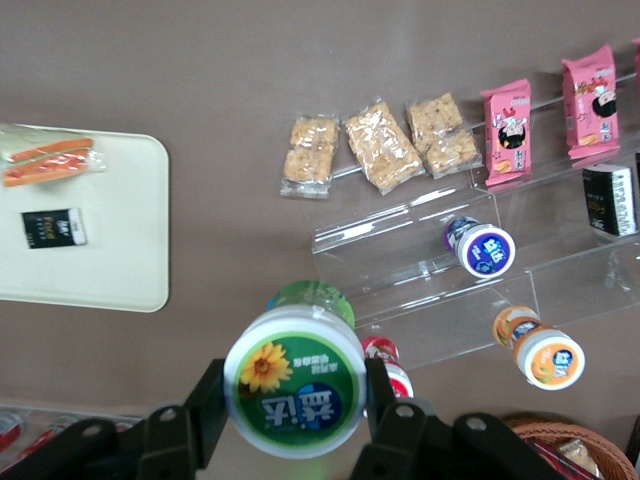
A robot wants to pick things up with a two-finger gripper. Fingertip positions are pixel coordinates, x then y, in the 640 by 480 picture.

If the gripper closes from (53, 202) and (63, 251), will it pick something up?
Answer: Yes

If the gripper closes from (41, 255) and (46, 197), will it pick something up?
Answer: Yes

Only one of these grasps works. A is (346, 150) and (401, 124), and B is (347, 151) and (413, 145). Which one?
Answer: A

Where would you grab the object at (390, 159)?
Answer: [[349, 161], [404, 128]]

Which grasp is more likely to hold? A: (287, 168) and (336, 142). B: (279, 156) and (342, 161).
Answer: B

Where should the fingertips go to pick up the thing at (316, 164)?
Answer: [[281, 152], [342, 158]]

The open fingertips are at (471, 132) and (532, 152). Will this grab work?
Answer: Yes

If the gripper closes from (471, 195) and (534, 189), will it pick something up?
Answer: No

